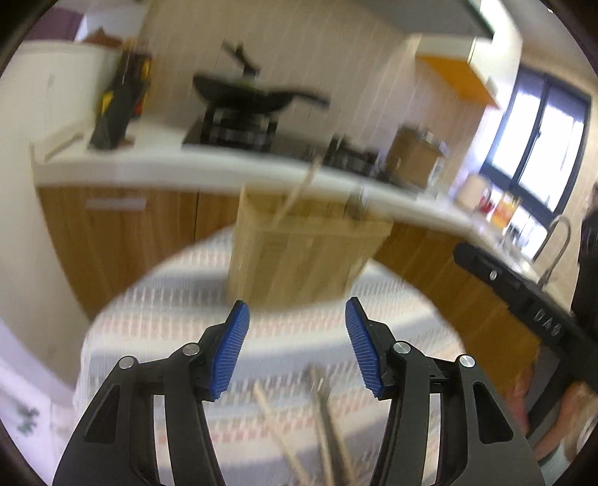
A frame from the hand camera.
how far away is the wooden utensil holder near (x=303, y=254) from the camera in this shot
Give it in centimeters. ~24.6 centimetres
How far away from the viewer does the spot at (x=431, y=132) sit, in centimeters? ~111.7 centimetres
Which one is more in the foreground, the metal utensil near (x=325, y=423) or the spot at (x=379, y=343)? the spot at (x=379, y=343)
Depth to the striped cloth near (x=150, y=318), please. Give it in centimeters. ~23.0 centimetres
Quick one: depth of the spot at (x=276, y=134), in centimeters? ~78.7 centimetres
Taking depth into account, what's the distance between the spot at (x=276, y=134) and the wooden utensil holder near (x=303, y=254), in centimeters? ~70.0 centimetres
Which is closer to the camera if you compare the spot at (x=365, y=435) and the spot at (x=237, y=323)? the spot at (x=237, y=323)
